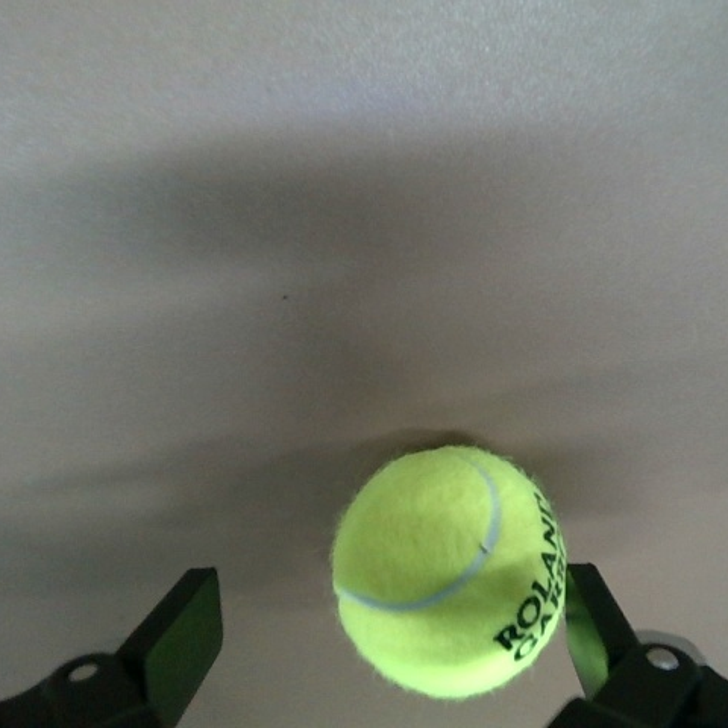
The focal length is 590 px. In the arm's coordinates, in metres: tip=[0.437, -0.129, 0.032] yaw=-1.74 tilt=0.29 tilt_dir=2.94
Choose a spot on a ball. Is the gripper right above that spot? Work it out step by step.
Ball: at (451, 557)
Going straight down, the gripper lands at: (394, 580)
Offset right in the image ≈ 0.016 m
Offset up in the image ≈ 0.016 m
Image right, in the arm's axes = (cos(yaw), sin(yaw)) = (cos(-1.74), sin(-1.74)) = (-0.168, -0.986)
Image up, in the arm's axes = (-sin(yaw), cos(yaw)) = (0.986, -0.168)
Move = offset right × image right + offset up × image up = 0.016 × (-0.168, -0.986) + 0.016 × (0.986, -0.168) = (0.013, -0.018) m
Target = tip + move = (0.437, -0.129) + (0.013, -0.018) = (0.450, -0.147) m
Length of the move = √(0.013² + (-0.018)²) = 0.022 m
Lined up (within 0.02 m)? 0.022 ≥ 0.02, so no
